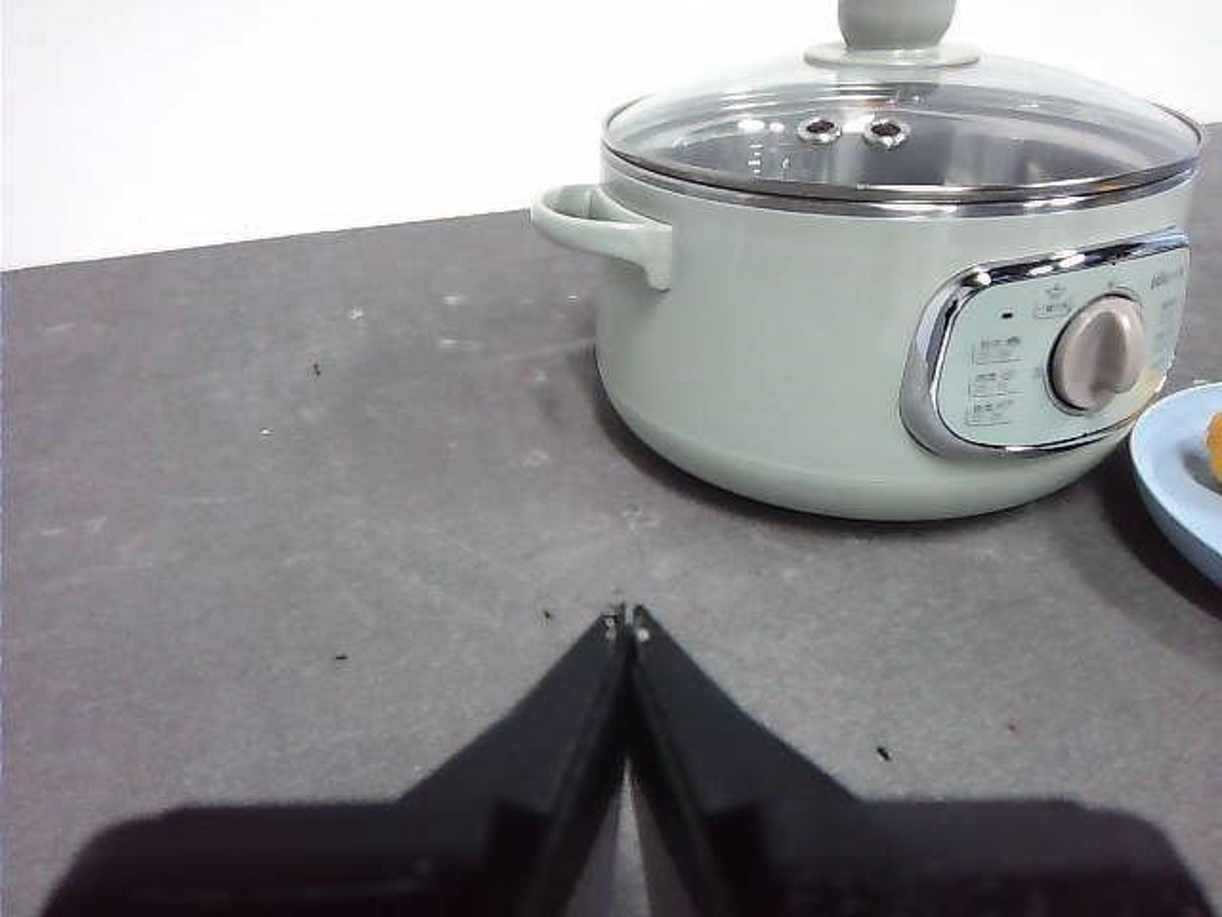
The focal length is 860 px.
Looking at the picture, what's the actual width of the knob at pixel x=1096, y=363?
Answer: 3.2 centimeters
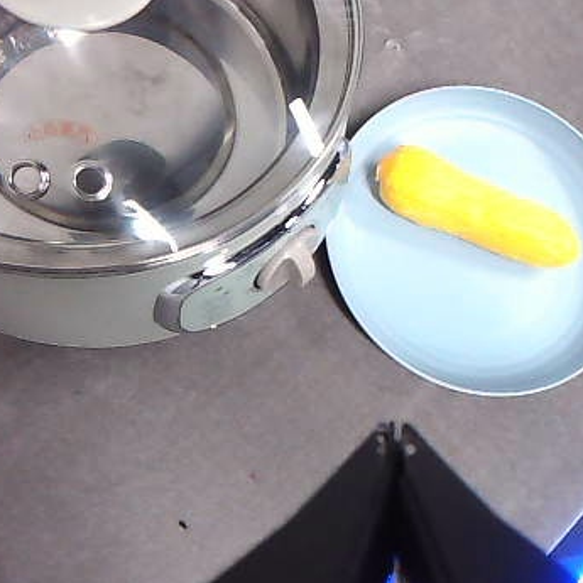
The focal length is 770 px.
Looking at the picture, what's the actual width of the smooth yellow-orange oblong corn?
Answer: 3.8 centimeters
